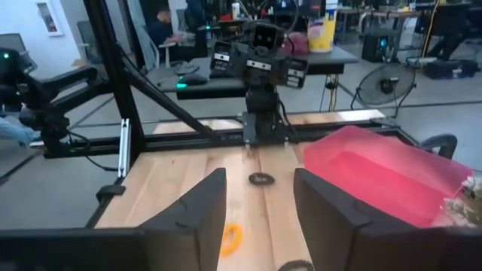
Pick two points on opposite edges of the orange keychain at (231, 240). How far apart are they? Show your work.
Physical size: about 5.6 cm
Edges: (230, 254), (234, 223)
Apparent size = sqrt((234 - 230)^2 + (254 - 223)^2) = 31 px
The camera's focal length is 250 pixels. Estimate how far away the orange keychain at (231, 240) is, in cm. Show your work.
Distance = focal length * physical size / apparent size = 250 * 5.6 / 31 = 45.2 cm
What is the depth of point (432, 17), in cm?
350.0
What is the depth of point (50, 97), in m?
0.673
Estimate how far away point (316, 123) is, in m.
0.767
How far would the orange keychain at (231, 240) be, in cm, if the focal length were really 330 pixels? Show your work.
Distance = focal length * physical size / apparent size = 330 * 5.6 / 31 = 59.6 cm
